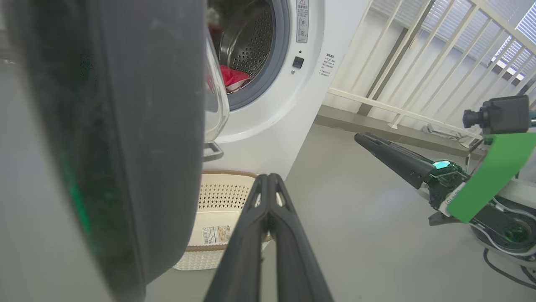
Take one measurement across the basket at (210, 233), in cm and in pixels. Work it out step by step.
Actual span ≈ 24.7 cm
Edges: (199, 269), (230, 171)
Span in the image = √((230 - 199)² + (269 - 171)²) = 103 px
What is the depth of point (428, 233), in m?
0.795
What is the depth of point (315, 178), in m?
0.895
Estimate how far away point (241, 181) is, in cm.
60.5
